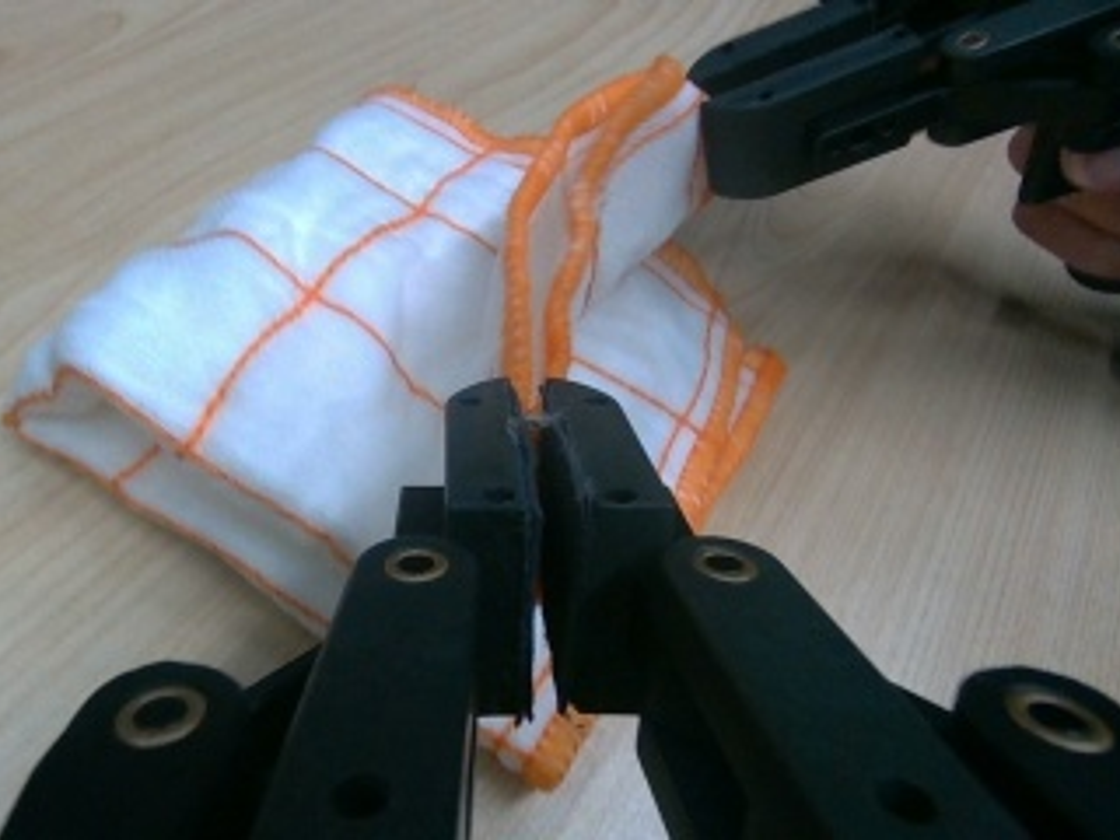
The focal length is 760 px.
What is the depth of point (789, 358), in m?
0.212
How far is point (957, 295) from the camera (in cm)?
24.1
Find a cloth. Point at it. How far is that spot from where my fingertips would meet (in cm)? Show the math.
Where the fingertips would meet: at (520, 471), depth: about 11.4 cm
Cloth: at (442, 253), depth: about 17.3 cm
Forward = object depth - fingertip depth = 17.3 - 11.4 = 5.9 cm
Right of the fingertips: about -1.2 cm
Down from the fingertips: about -4.6 cm
Distance = sqrt(forward^2 + right^2 + down^2) = sqrt(5.9^2 + (-1.2)^2 + (-4.6)^2) = 7.6 cm
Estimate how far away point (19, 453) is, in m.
0.157
